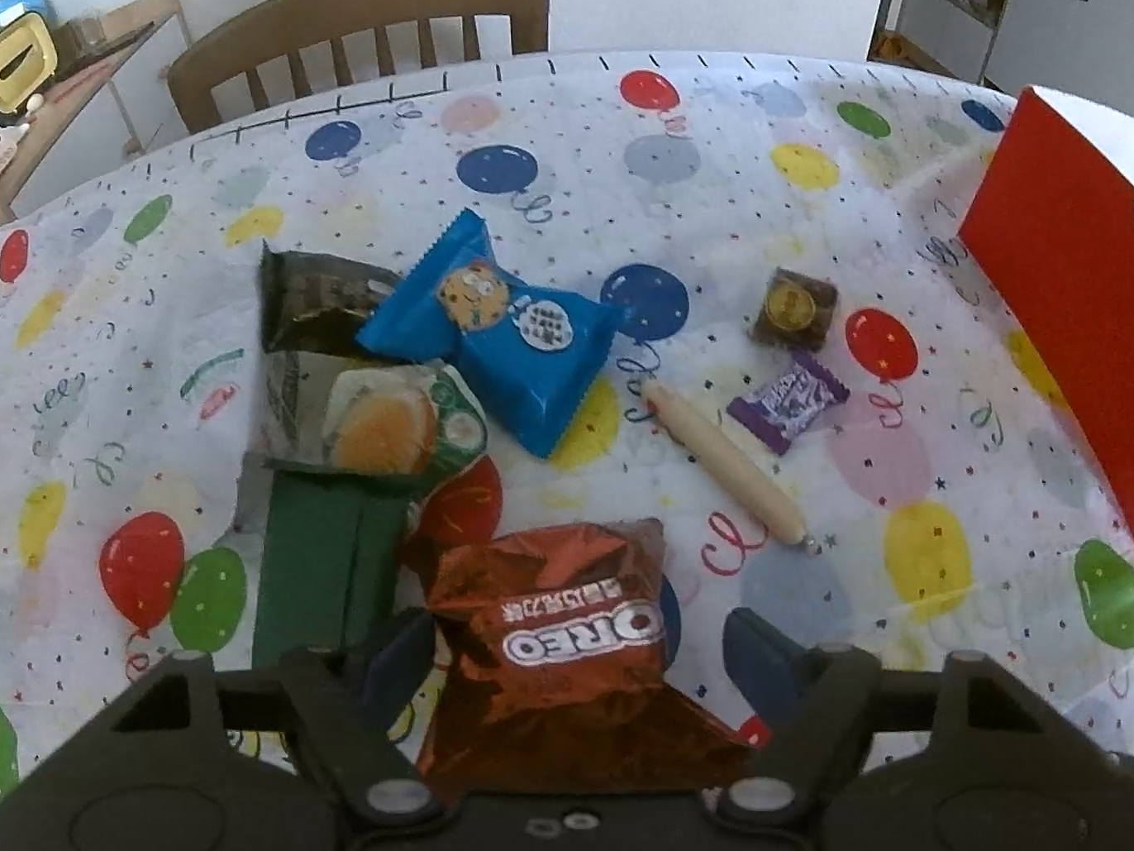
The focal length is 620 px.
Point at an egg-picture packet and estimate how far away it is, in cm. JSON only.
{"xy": [382, 424], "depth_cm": 18.9}
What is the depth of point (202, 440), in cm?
16.6
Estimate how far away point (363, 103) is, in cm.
34.9
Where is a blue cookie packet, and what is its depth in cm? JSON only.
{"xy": [504, 341], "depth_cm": 20.9}
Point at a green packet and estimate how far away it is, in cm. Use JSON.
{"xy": [323, 564], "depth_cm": 17.0}
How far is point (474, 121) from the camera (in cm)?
33.2
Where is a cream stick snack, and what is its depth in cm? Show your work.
Location: (728, 466)
Edges: (644, 380), (812, 548)
Apparent span = √((812 - 644)² + (548 - 380)²) = 238 px
Actual span ≈ 8.5 cm
Distance from the camera = focal length · actual span / apparent span = 620 · 8.5 / 238 = 22.1 cm
